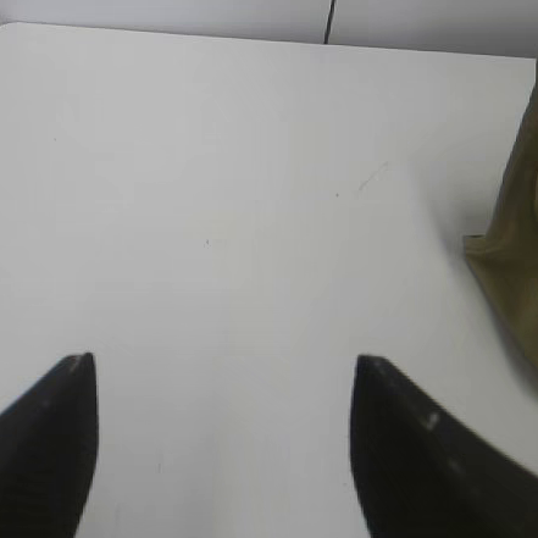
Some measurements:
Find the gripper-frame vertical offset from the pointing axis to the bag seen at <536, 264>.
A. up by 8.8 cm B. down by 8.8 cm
B
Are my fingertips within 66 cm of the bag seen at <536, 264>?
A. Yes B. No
A
